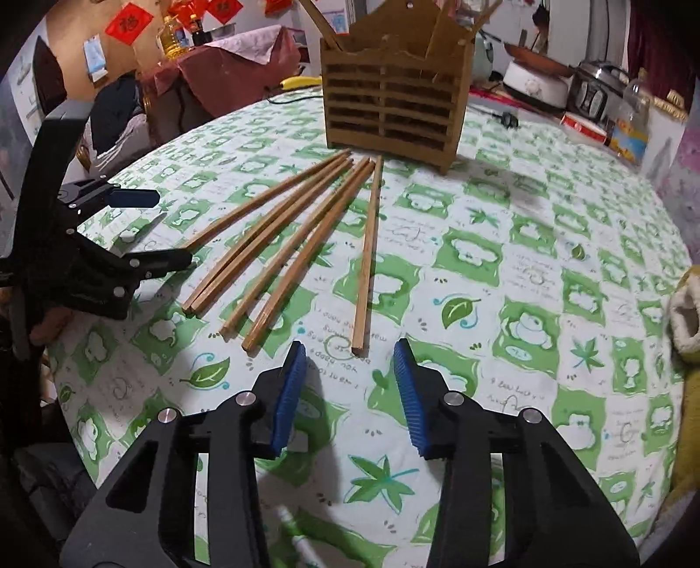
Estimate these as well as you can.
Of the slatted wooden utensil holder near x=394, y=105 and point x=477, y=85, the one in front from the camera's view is the slatted wooden utensil holder near x=394, y=105.
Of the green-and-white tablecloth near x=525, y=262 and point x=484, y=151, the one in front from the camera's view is the green-and-white tablecloth near x=525, y=262.
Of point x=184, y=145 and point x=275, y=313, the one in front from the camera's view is point x=275, y=313.
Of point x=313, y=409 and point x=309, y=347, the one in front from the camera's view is point x=313, y=409.
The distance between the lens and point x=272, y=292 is 0.148 m.
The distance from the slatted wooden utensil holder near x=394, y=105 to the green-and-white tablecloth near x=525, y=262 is 0.183 m.
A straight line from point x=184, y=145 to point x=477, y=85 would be 0.865 m long.
